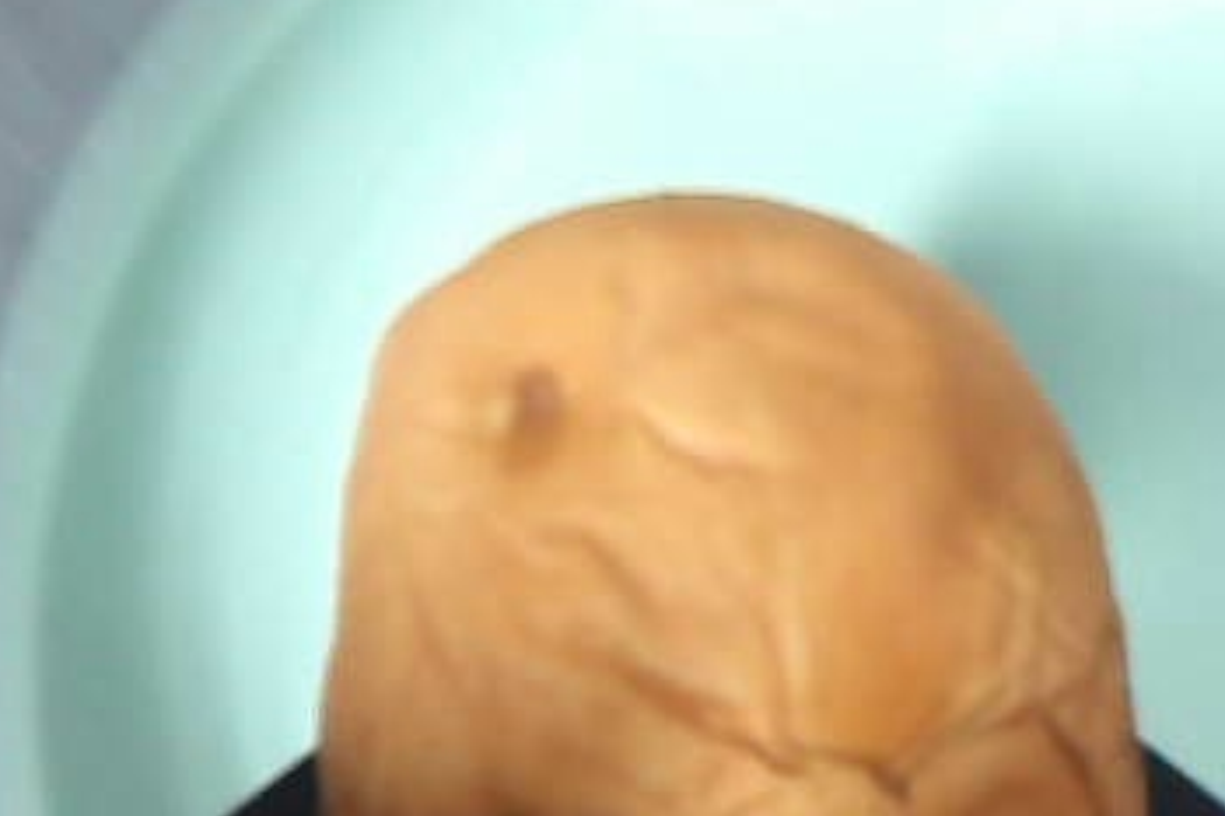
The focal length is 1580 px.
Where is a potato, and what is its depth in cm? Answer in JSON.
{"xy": [736, 772], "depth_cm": 7.6}
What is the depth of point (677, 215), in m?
0.094
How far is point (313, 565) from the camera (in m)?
0.186
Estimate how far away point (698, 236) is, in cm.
9.2
